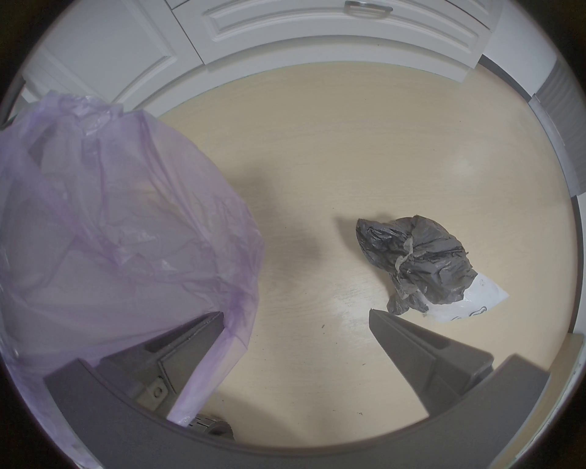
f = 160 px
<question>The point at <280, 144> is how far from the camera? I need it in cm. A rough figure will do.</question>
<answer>25cm</answer>
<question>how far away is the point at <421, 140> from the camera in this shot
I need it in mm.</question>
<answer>214mm</answer>
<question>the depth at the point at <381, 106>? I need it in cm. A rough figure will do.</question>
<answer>24cm</answer>
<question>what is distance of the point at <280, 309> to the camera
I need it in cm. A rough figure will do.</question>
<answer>21cm</answer>
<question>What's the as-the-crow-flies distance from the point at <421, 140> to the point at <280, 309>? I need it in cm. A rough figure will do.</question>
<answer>38cm</answer>
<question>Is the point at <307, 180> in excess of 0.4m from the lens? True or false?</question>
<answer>false</answer>
